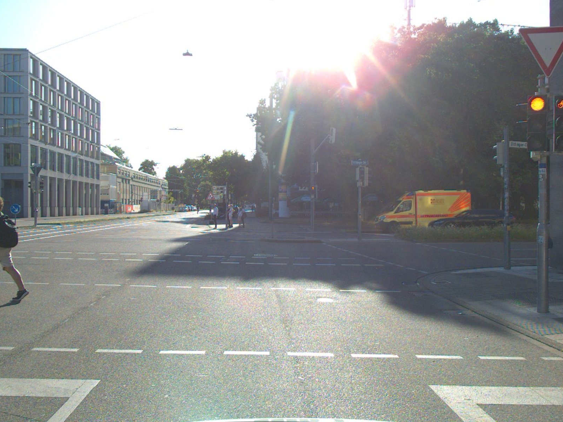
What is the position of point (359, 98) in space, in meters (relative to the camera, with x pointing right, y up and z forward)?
(6.01, 8.23, 43.87)

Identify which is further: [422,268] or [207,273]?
[422,268]

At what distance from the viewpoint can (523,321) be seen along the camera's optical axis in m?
8.27

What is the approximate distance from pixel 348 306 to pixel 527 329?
277 cm

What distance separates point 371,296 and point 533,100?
421 cm

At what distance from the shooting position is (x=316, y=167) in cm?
4192

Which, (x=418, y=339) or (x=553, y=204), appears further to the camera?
(x=553, y=204)

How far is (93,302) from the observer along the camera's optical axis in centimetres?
906

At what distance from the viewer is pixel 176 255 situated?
18046 millimetres

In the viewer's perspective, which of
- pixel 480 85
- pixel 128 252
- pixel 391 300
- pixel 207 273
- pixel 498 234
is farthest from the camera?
pixel 480 85

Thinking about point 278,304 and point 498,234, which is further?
point 498,234

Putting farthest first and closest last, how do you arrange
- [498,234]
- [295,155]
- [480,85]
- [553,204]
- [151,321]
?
1. [295,155]
2. [480,85]
3. [498,234]
4. [553,204]
5. [151,321]

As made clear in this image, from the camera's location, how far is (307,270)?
47.6ft

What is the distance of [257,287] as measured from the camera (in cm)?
1132

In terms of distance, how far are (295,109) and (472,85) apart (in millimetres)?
18331

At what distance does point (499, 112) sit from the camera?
144ft

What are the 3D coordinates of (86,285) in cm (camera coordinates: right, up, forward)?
(-383, -140, 1106)

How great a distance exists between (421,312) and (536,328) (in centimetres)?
173

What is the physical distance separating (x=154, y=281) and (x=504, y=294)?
6.87 metres

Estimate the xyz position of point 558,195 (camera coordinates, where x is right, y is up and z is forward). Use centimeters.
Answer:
(696, 37, 1444)

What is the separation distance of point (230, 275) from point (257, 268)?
66.1 inches

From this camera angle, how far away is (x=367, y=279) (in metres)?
13.0

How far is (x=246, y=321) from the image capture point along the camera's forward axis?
26.0 feet
